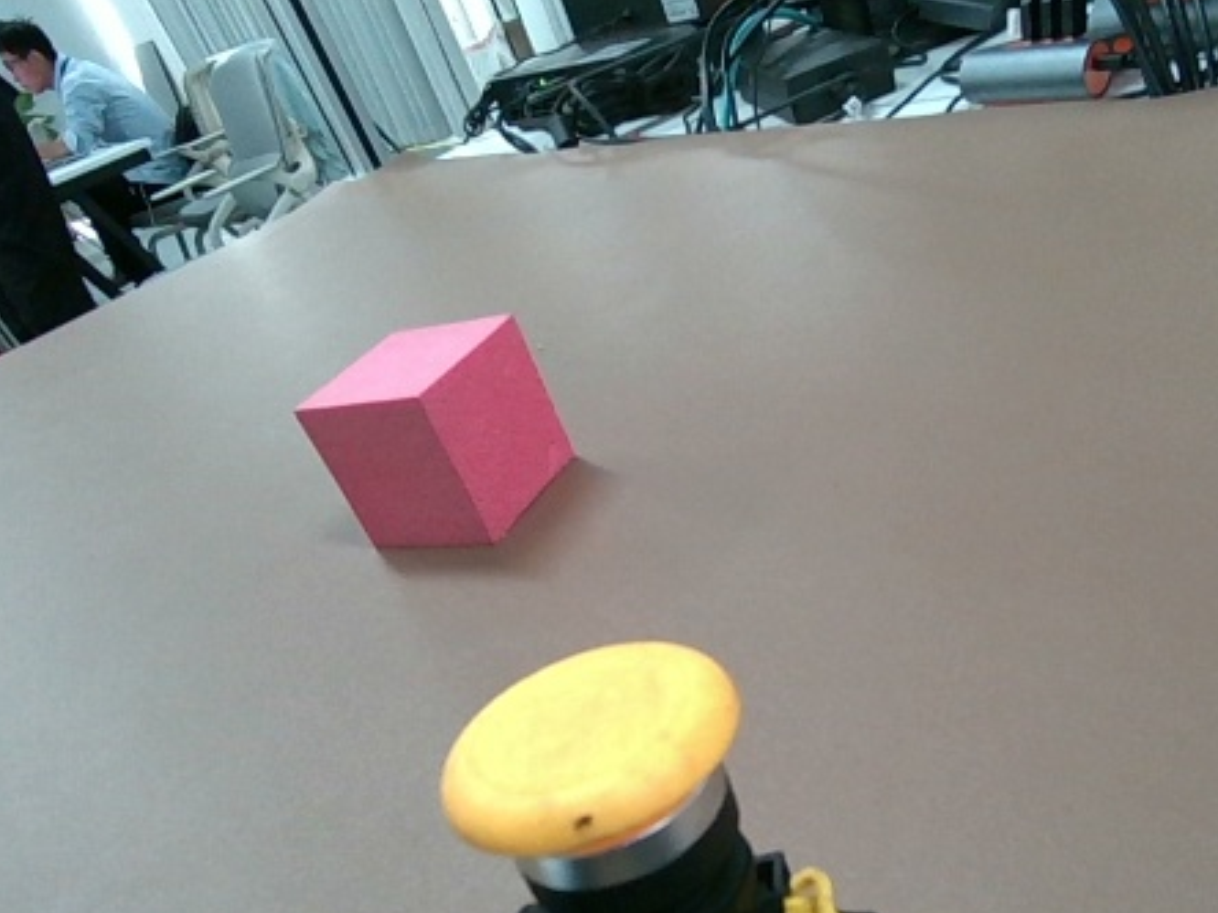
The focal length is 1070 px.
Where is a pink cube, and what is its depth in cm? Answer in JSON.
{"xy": [437, 431], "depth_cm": 34.3}
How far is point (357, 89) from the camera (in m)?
1.142
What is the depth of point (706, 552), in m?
0.326
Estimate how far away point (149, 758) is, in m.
0.327
